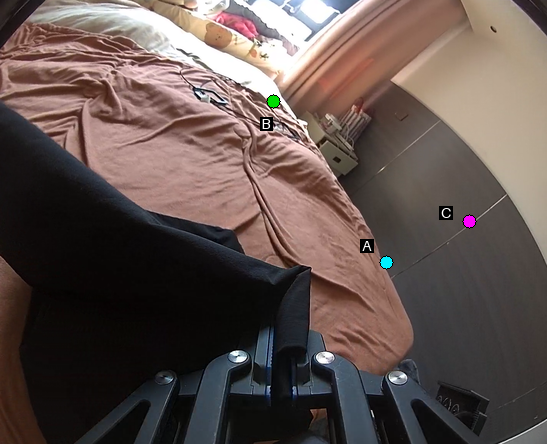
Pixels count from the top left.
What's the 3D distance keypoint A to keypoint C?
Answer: About 0.632m.
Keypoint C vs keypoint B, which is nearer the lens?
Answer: I'd say keypoint B.
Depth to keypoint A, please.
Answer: About 1.429m.
